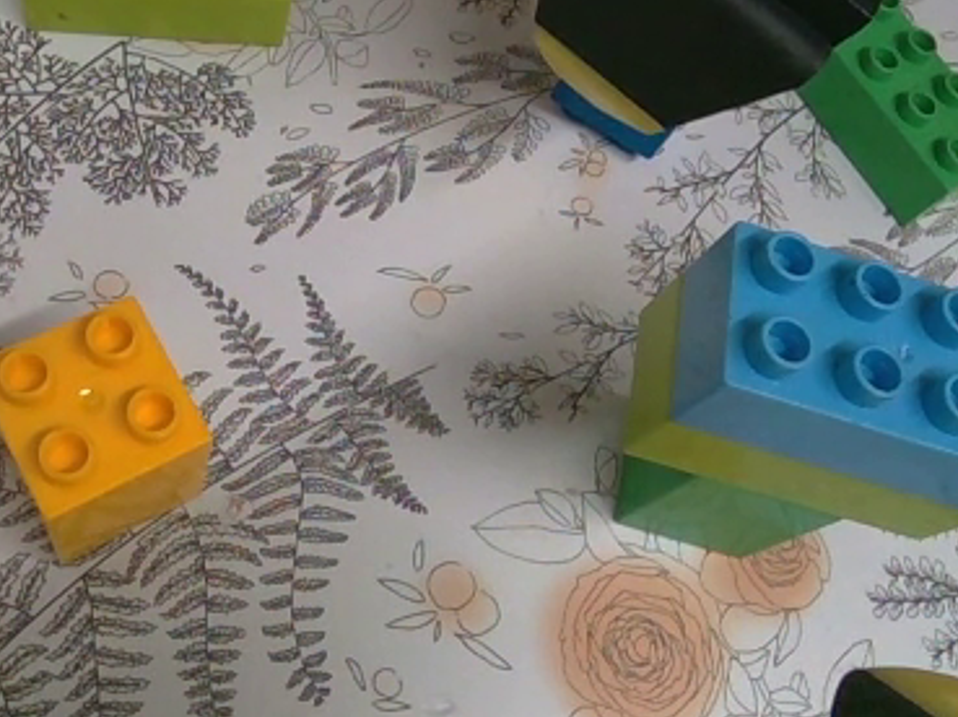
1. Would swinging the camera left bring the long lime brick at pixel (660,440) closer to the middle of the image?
no
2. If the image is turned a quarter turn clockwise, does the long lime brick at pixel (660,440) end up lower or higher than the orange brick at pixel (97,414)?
lower
